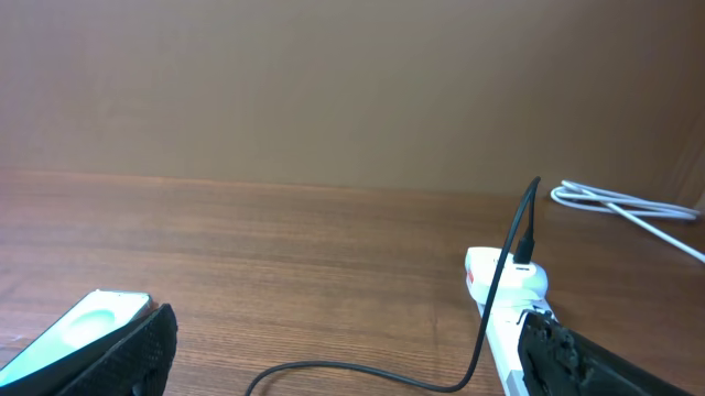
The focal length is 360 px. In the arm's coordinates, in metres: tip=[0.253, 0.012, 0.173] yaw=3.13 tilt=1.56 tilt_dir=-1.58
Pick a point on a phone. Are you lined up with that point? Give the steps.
Phone: pixel (106, 309)
Where the gripper would land if it went straight down: below the picture
Error right in the picture ≈ -0.231 m
Error up in the picture ≈ 0.189 m
Picture right, in the arm's axes = (cos(yaw), sin(yaw)) = (cos(3.13), sin(3.13)) = (-1.000, 0.012)
Picture up, in the arm's axes = (-sin(yaw), cos(yaw)) = (-0.012, -1.000)
Move = error right × picture right + error up × picture up = -0.231 × (-1.000, 0.012) + 0.189 × (-0.012, -1.000) = (0.229, -0.192) m
Target = tip + move = (0.253, 0.012) + (0.229, -0.192) = (0.482, -0.180) m
Length of the move = √(0.229² + (-0.192)²) = 0.299 m
Lined up (within 0.02 m)? 0.299 ≥ 0.02, so no
